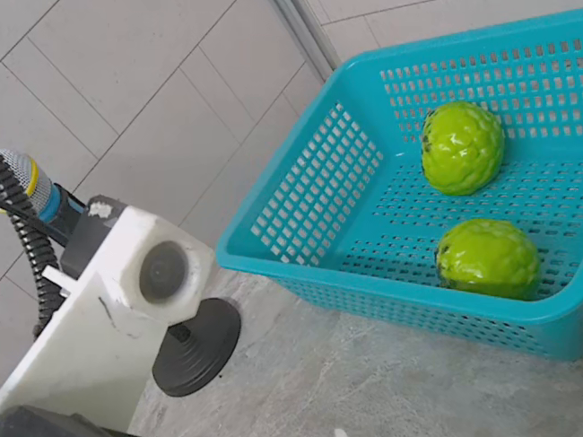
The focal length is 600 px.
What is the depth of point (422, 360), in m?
0.496
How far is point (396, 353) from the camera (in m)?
0.515
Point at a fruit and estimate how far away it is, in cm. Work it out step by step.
Pixel: (464, 131)
Opposite edges: (422, 148), (503, 148)
Span in the image = 503 − 422 = 81 px
Real span ≈ 7.0 cm
Distance from the camera = focal length × real span ÷ span in the image = 600 × 7.0 ÷ 81 = 51.9 cm
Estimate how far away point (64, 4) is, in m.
0.650
